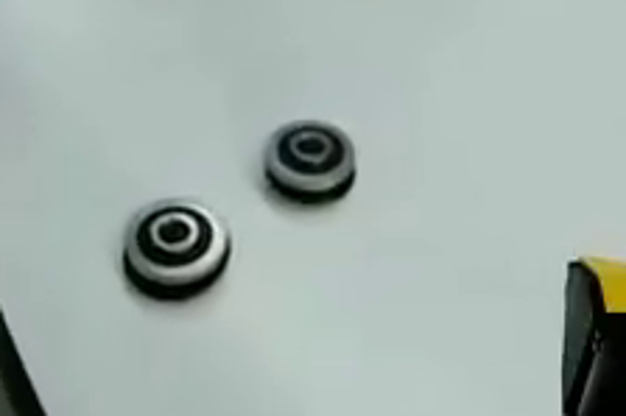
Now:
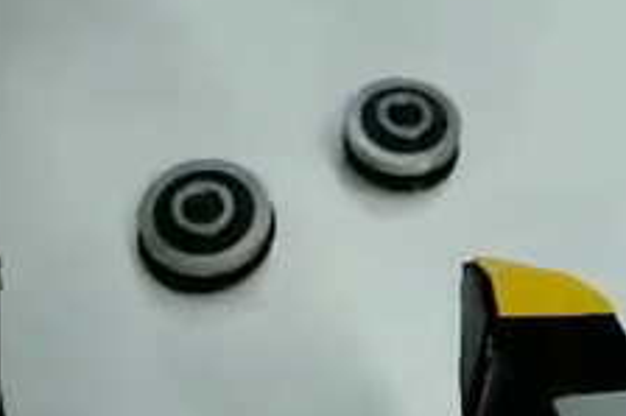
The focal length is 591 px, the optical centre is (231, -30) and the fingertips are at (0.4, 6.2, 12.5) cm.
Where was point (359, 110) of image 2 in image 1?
[275, 146]
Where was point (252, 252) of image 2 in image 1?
[216, 262]
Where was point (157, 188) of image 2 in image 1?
[136, 221]
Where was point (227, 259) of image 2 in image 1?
[198, 269]
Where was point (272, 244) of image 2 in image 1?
[230, 255]
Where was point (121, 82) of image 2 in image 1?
[75, 143]
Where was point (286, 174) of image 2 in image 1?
[224, 199]
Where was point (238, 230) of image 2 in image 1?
[203, 246]
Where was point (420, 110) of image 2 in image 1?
[322, 142]
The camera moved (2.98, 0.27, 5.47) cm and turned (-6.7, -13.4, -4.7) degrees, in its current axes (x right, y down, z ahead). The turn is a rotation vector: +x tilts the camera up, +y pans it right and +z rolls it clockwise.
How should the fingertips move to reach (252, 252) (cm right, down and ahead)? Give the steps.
Match in image 1: (216, 262)
Lens distortion: too large to triangulate
Estimated depth: about 16.3 cm
Right of the camera: about 0.6 cm
Down from the camera: about 8.5 cm
Offset = (right, down, depth) - fingertips = (0.6, 8.5, 16.3) - (0.4, 6.2, 12.5) = (0.2, 2.3, 3.8) cm
Between the fingers? no
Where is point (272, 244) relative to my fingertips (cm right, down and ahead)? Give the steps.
Match in image 1: (230, 255)
Lens distortion: too large to triangulate
Estimated depth: about 17.2 cm
Right of the camera: about 1.3 cm
Down from the camera: about 8.6 cm
Offset = (right, down, depth) - fingertips = (1.3, 8.6, 17.2) - (0.4, 6.2, 12.5) = (0.9, 2.4, 4.7) cm
Between the fingers? no
